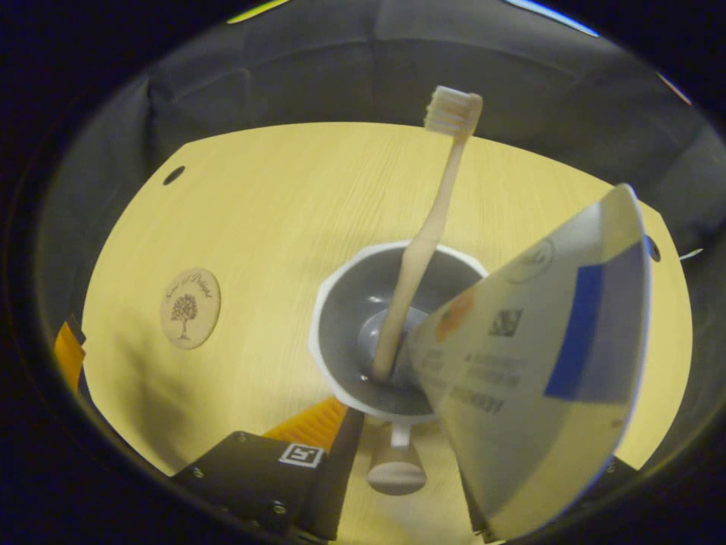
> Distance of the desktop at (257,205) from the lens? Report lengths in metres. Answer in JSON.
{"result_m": 0.258}
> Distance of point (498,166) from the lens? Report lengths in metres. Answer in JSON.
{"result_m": 0.264}
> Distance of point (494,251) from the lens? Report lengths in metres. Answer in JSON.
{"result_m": 0.205}
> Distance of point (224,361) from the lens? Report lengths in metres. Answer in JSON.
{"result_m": 0.179}
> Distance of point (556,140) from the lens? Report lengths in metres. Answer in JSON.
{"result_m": 0.251}
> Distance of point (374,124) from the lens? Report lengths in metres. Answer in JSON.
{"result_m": 0.330}
